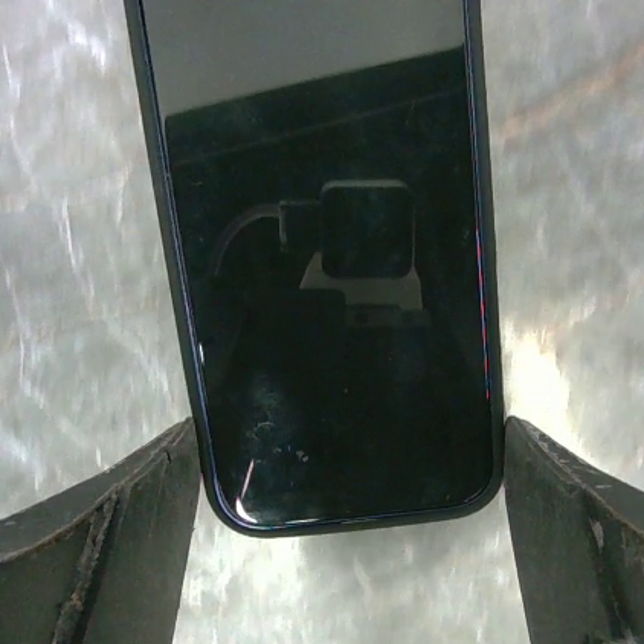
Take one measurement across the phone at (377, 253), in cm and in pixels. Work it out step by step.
Physical span ~ 7.5 cm
Opposite edges: (168, 267), (493, 246)
Apparent span = sqrt((493 - 168)**2 + (267 - 246)**2) = 326 px
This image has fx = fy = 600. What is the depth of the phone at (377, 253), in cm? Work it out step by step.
Distance = focal length * physical span / apparent span = 600 * 7.5 / 326 = 13.8 cm
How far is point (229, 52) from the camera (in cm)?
13.0
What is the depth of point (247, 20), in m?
0.13
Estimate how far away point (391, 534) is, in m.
0.16
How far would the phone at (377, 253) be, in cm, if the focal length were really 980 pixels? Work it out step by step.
Distance = focal length * physical span / apparent span = 980 * 7.5 / 326 = 22.5 cm
